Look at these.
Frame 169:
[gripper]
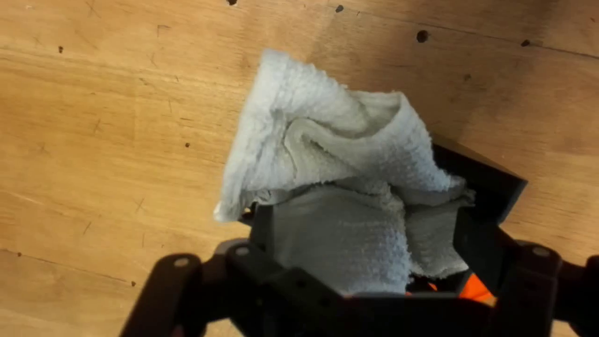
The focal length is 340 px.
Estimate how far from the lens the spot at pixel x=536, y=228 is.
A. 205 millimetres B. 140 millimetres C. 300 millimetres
C.
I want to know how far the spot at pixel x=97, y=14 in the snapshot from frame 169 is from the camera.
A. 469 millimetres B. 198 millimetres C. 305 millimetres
C.
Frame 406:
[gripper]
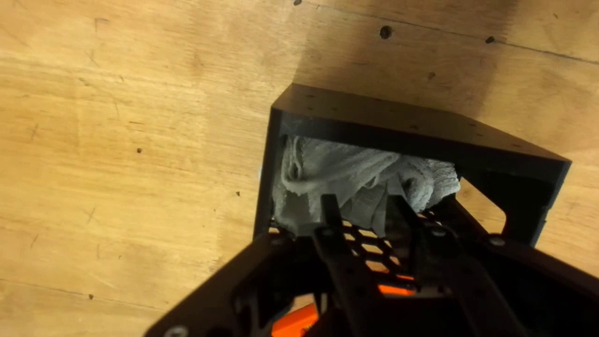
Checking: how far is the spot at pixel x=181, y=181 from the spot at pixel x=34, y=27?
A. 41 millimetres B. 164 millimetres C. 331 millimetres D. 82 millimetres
B.
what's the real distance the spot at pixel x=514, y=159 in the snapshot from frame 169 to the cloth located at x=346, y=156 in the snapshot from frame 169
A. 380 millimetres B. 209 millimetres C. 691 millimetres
B.
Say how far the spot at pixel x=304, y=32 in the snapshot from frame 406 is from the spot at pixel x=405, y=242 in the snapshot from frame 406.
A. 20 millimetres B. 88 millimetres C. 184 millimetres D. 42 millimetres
C.
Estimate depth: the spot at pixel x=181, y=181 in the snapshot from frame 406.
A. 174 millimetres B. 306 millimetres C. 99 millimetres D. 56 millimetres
B.
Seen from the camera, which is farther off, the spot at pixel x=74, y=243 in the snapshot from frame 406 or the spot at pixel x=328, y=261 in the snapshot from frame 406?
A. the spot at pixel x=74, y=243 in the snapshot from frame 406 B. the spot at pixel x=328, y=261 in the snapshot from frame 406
A.
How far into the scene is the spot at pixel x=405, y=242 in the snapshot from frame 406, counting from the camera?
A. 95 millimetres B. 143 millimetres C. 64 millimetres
B.
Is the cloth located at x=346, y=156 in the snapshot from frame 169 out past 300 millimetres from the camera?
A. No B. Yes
A.
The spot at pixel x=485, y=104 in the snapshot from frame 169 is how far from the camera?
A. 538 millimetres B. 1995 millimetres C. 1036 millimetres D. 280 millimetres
D.
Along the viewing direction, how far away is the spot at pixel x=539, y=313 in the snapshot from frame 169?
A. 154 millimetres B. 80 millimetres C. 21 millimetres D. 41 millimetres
B.
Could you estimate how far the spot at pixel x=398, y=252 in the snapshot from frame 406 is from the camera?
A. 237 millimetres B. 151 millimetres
B.
